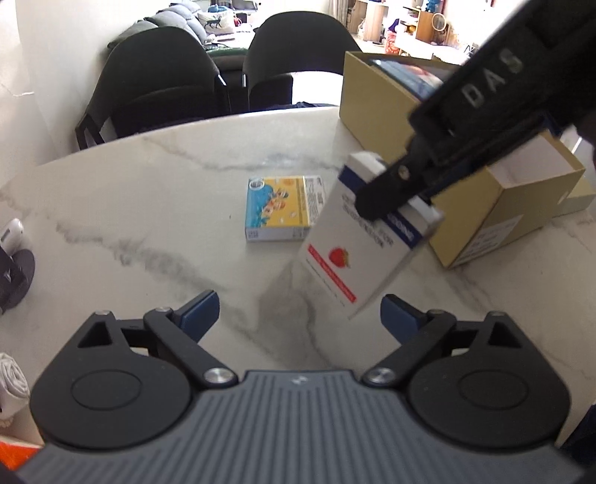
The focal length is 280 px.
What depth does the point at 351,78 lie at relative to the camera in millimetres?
333

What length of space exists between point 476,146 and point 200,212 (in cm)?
26.1

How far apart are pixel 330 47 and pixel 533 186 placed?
36.96 inches

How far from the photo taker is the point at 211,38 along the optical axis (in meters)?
1.870

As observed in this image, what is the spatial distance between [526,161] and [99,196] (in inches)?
23.79

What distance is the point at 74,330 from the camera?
7.18 inches

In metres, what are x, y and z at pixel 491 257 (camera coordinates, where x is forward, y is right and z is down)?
(0.257, 0.216, 0.032)

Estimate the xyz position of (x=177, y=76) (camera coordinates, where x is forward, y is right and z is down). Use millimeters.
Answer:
(827, -446, -561)

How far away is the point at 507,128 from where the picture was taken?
2.46 inches

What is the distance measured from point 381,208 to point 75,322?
0.277 metres

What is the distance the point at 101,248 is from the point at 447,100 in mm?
315

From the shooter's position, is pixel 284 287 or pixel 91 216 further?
pixel 91 216

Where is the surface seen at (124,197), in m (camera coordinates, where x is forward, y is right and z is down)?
(0.286, -0.212, -0.039)

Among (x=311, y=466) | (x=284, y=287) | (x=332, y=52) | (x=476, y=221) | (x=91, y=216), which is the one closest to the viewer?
(x=311, y=466)

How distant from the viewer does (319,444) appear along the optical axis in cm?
4.0

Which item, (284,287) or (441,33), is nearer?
(284,287)

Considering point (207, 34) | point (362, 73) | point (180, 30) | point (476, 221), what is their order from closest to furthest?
point (476, 221) → point (362, 73) → point (180, 30) → point (207, 34)

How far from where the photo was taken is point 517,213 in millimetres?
199

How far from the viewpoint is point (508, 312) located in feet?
0.710

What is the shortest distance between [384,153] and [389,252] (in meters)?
0.211

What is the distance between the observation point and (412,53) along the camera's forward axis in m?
2.571

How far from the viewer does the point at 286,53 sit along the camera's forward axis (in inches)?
33.29
